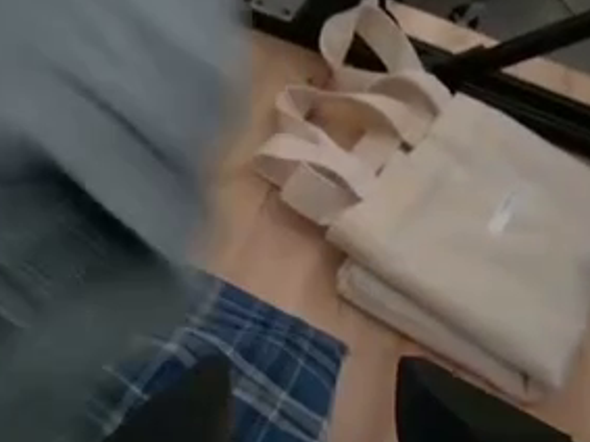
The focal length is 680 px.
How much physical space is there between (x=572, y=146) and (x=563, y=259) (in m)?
0.221

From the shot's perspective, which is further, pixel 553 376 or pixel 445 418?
pixel 553 376

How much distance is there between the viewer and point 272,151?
0.568 metres

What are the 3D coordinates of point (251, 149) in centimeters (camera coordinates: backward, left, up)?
(-60.3, 4.0, 6.3)

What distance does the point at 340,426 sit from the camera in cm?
43.1

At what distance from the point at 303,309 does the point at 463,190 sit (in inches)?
7.28

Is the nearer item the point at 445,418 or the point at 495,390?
the point at 445,418

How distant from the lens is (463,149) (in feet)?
2.038

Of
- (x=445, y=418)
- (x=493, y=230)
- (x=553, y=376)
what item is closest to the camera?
(x=445, y=418)

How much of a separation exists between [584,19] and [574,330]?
1.062 feet

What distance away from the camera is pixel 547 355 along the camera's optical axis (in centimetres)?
47.5

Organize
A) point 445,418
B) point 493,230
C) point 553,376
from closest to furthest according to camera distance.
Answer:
point 445,418, point 553,376, point 493,230

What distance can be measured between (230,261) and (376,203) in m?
0.122

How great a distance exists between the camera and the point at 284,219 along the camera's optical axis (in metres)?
0.552

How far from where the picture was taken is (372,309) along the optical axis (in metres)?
0.499

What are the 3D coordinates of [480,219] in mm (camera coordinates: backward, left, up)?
(-561, -150, 0)

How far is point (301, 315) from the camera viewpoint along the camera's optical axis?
19.20 inches

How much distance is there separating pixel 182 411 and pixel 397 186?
485 millimetres

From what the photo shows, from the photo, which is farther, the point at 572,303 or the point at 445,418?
the point at 572,303

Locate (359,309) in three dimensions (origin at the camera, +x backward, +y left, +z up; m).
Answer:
(-0.506, -0.048, -0.067)

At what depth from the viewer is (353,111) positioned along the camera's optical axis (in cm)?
64.2

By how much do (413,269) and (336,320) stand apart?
66 millimetres

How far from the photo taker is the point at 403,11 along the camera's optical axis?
83.5cm
